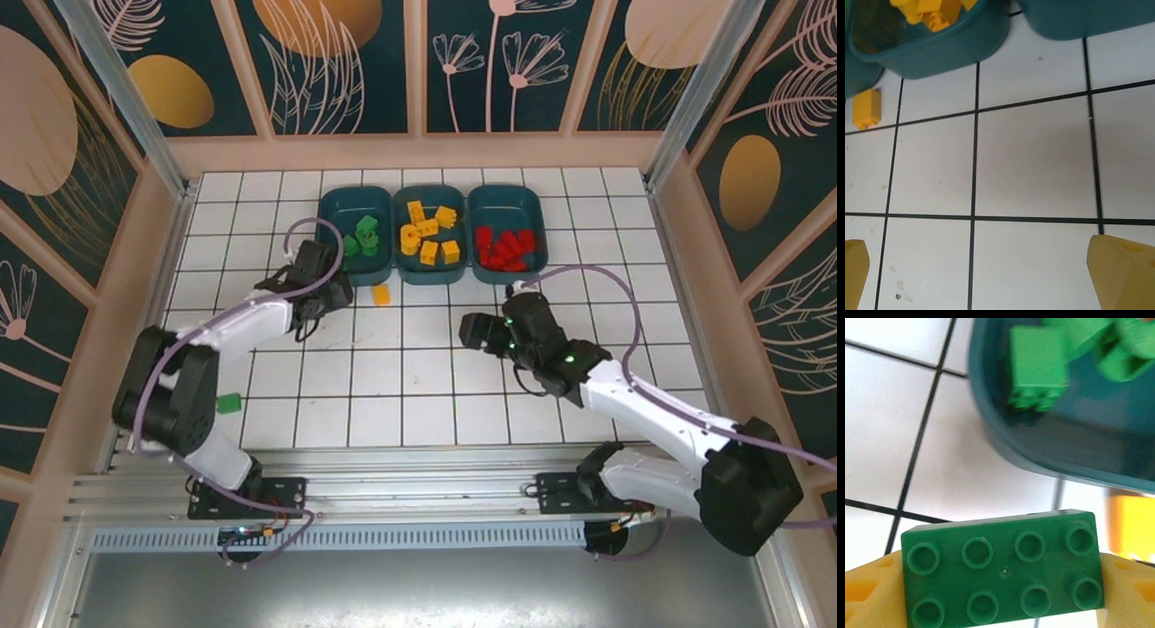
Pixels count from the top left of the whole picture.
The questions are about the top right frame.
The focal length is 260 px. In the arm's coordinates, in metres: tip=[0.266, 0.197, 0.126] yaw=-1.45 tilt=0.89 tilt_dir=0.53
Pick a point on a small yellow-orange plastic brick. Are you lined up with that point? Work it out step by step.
Small yellow-orange plastic brick: at (867, 108)
Spot straight below the gripper: (1044, 247)
Error right in the picture ≈ -0.182 m
Error up in the picture ≈ 0.154 m
Picture right, in the arm's axes = (cos(yaw), sin(yaw)) = (cos(-1.45), sin(-1.45)) = (0.121, -0.993)
Picture up, in the arm's axes = (-sin(yaw), cos(yaw)) = (0.993, 0.121)
Move = error right × picture right + error up × picture up = -0.182 × (0.121, -0.993) + 0.154 × (0.993, 0.121) = (0.131, 0.199) m
New position = tip + move = (0.266, 0.197) + (0.131, 0.199) = (0.397, 0.396) m
Distance to move = √(0.131² + 0.199²) = 0.238 m
Lined up (within 0.02 m)? 0.238 ≥ 0.02, so no
